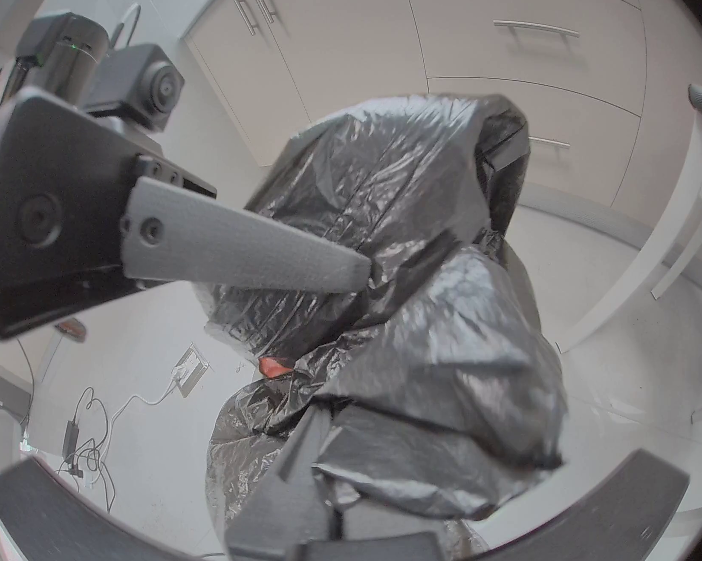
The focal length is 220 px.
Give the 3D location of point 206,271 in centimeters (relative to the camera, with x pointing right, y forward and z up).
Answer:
(-3.8, 5.0, 0.2)

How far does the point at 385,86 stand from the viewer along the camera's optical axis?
16.28 inches

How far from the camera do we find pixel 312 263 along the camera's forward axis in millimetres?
60

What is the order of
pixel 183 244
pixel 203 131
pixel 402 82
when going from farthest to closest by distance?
pixel 203 131, pixel 402 82, pixel 183 244

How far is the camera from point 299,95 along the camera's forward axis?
52.0 cm

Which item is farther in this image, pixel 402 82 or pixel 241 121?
pixel 241 121

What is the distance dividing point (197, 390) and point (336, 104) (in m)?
0.844

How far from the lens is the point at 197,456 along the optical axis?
346mm

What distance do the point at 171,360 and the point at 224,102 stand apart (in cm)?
95.1

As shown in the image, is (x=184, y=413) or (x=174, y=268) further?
(x=184, y=413)

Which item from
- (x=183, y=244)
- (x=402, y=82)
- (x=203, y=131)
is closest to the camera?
(x=183, y=244)

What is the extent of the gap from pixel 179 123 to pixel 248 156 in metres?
0.329

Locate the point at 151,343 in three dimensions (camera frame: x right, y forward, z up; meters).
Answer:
(-0.690, 0.570, -0.223)

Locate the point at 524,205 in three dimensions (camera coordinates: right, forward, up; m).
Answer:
(0.487, 0.515, 0.207)

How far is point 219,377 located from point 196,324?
0.719 ft

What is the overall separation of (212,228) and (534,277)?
560 millimetres

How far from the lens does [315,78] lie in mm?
456

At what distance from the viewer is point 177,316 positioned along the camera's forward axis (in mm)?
617

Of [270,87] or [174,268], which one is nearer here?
[174,268]

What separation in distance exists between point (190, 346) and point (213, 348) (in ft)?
0.308

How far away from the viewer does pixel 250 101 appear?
59.4 centimetres

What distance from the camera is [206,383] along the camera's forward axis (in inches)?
18.00

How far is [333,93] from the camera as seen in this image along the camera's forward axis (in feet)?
1.580
